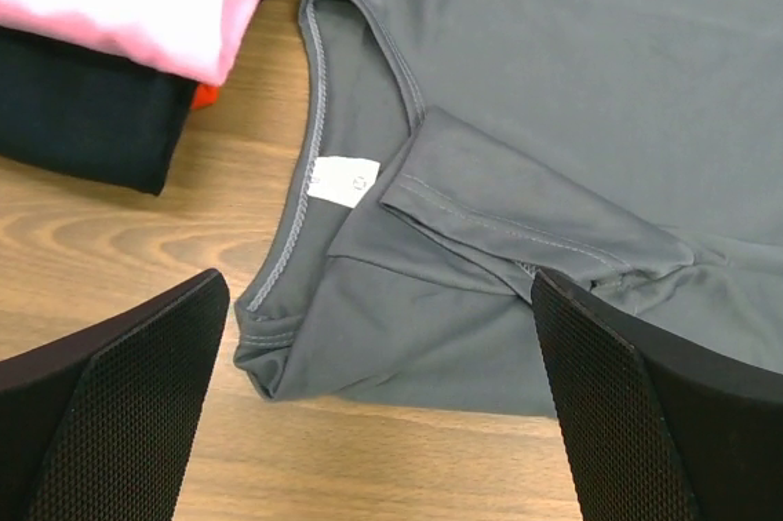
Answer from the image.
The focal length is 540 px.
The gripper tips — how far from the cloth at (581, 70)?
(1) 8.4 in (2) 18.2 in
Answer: (1) 8.4 in
